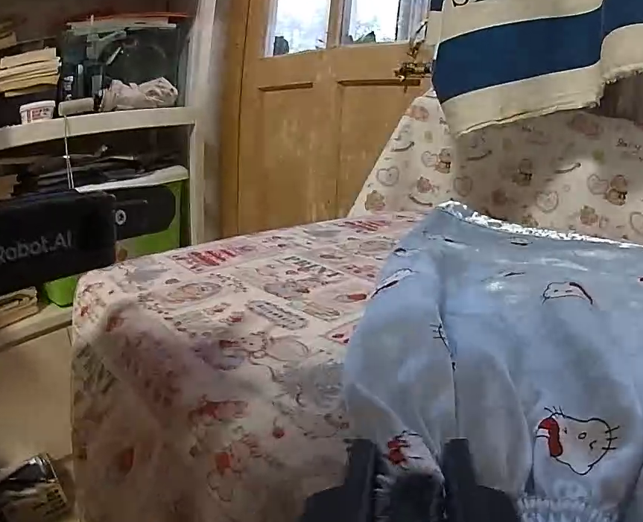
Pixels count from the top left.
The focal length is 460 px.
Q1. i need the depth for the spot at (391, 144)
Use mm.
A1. ~658 mm

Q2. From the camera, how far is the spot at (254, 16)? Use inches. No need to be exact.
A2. ~47 in

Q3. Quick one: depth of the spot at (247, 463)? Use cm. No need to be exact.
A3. ~13 cm

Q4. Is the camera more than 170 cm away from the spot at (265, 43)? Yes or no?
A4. No

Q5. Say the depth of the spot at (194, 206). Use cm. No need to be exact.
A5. ~122 cm

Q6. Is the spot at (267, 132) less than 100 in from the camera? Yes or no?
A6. Yes

